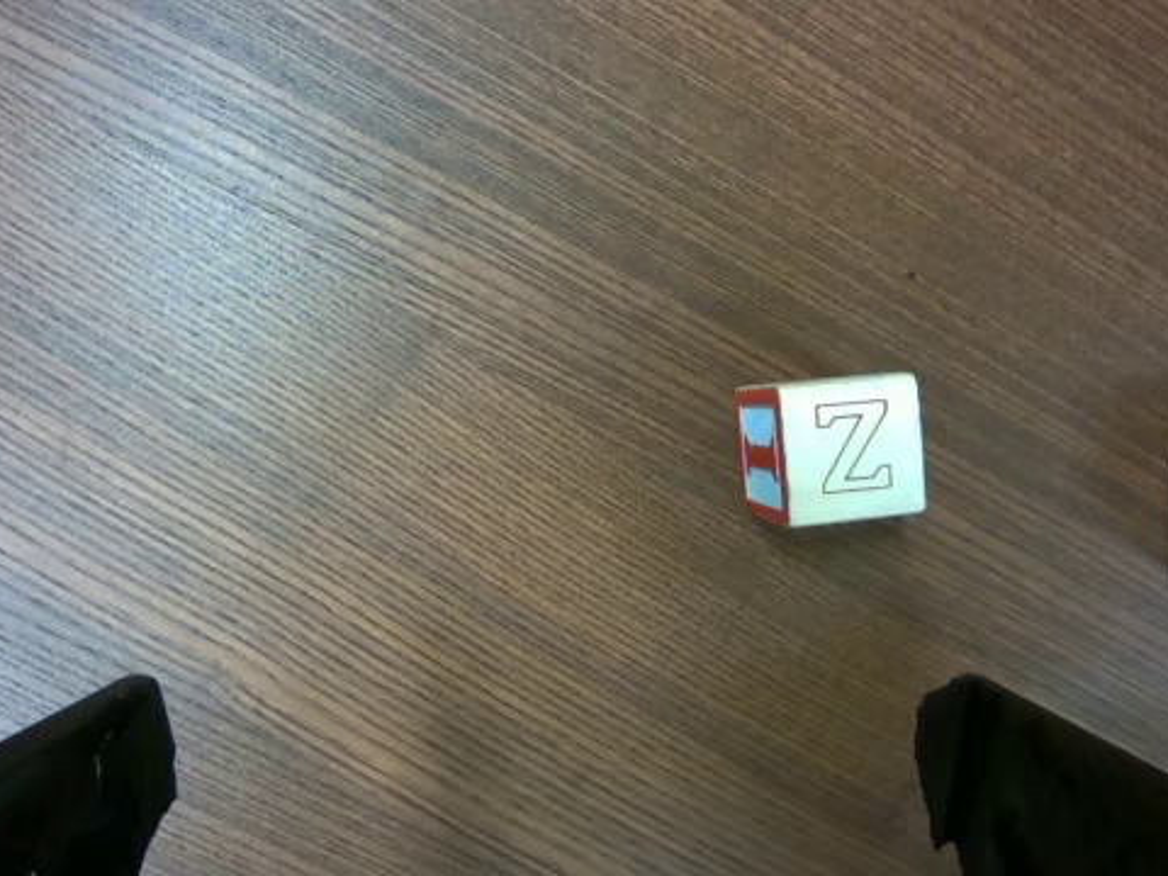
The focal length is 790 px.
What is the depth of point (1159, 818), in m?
0.06
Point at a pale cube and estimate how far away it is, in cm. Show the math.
Position in the image: (830, 429)
Endpoints: (743, 459), (920, 442)
Apparent size = √((920 − 743)² + (459 − 442)²) = 178 px
True size ≈ 3.7 cm
Depth = focal length × true size ÷ apparent size = 790 × 3.7 ÷ 178 = 16.4 cm
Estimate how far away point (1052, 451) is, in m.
0.20
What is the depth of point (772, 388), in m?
0.17
